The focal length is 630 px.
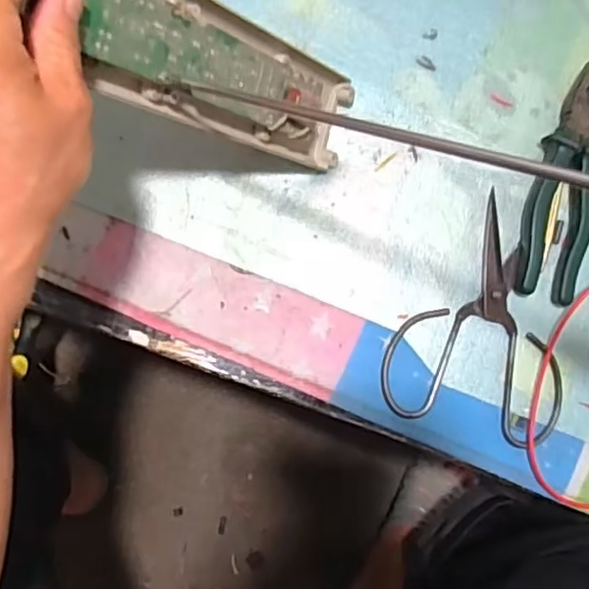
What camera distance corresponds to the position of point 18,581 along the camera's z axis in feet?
1.221

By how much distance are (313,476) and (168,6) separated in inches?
23.01

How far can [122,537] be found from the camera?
2.510ft

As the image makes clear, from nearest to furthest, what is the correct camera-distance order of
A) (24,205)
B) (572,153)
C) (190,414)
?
(24,205) < (572,153) < (190,414)

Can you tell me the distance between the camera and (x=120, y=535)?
765 mm

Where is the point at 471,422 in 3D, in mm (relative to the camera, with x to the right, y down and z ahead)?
(140, 101, 488)

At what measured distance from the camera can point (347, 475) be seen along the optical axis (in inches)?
30.81

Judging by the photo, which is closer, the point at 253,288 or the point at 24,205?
the point at 24,205

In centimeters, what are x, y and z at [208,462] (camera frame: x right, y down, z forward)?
(-9.8, 19.8, 77.7)

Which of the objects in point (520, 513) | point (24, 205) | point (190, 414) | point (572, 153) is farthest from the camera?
point (190, 414)

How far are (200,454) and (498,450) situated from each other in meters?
0.400

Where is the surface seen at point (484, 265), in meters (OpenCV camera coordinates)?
(0.152, -0.023, 0.489)

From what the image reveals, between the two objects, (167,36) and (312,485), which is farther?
(312,485)

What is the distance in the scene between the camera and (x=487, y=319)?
48.7cm

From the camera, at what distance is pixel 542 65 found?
1.660 feet

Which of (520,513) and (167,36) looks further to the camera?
(520,513)

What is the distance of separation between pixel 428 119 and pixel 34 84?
315mm

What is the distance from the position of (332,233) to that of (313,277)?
3.8cm

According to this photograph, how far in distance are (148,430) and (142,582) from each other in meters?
0.169

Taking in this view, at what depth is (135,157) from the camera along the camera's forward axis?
0.503 metres

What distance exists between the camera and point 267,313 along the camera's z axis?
19.30 inches

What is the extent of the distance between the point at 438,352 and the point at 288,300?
123 mm

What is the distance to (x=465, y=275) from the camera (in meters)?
0.491
